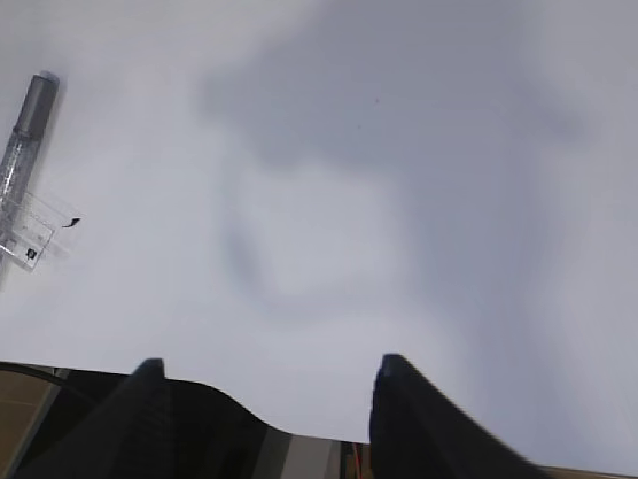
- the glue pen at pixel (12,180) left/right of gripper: Left.
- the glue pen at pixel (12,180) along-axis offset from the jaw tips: 202 millimetres.
